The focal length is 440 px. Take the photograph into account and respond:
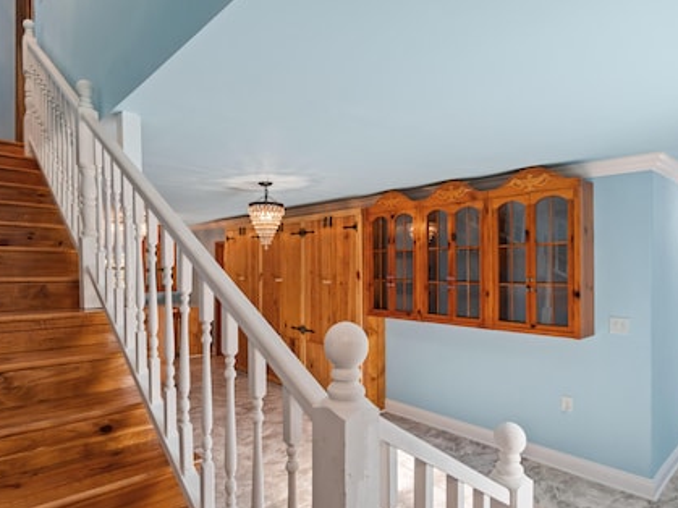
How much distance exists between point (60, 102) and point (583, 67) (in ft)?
7.62

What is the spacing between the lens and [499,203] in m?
3.34

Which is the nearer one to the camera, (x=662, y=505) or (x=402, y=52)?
(x=402, y=52)

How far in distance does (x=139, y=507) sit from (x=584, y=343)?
3.13 meters

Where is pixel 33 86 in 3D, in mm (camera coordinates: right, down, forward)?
(-2025, -1104, 2837)

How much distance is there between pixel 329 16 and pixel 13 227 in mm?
1885

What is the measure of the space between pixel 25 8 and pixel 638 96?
210 inches

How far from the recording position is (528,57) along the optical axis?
153cm

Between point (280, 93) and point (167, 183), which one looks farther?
point (167, 183)

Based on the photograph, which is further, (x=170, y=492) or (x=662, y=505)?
(x=662, y=505)

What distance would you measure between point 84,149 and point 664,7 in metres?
2.04

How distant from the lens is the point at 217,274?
1160 mm

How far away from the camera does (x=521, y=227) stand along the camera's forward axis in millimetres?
3260

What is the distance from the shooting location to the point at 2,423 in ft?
4.15

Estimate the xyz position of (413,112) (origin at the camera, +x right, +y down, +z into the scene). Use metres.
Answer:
(0.33, -0.64, 2.06)

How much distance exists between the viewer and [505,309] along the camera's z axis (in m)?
3.36

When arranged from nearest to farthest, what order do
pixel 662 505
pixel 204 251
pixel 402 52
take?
pixel 204 251, pixel 402 52, pixel 662 505

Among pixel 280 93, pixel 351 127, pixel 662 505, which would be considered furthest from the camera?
pixel 662 505

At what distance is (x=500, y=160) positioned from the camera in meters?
3.06

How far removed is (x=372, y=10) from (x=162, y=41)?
2.46ft

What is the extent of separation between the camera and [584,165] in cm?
325

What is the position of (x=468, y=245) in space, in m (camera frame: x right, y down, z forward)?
(1.00, -0.07, 3.56)

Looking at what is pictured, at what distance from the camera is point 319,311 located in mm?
4915
